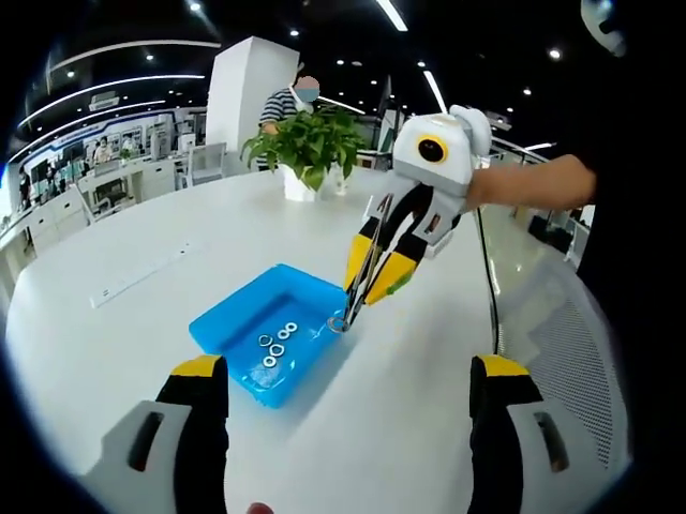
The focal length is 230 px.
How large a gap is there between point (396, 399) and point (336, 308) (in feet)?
0.457

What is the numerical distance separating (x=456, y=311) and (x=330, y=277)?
8.92 inches

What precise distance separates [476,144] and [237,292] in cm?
29.8

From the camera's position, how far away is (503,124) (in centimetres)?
386.3

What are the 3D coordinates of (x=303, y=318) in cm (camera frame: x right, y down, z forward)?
(-5.9, 8.3, 29.7)

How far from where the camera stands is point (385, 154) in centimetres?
187.4

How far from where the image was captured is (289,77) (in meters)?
2.676

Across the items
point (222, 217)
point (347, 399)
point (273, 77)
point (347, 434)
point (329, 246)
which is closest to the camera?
point (347, 434)

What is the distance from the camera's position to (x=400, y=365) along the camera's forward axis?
9.77 inches

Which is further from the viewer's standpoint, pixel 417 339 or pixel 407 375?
pixel 417 339

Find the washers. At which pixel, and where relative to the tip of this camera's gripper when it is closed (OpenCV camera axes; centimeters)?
[277,349], offset (-8.7, 5.1, 12.9)

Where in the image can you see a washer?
(336, 323)

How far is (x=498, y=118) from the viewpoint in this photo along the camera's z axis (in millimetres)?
3771

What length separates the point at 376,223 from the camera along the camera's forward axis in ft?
0.637

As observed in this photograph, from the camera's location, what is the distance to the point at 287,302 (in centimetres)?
31.8

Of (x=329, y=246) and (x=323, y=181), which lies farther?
(x=323, y=181)

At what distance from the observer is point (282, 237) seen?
1.639ft

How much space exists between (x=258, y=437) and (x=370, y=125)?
619.2 centimetres

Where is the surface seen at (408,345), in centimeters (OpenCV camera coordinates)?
(8.2, 11.7, 27.9)

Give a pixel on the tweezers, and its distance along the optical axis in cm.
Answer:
(360, 284), 18.4 cm
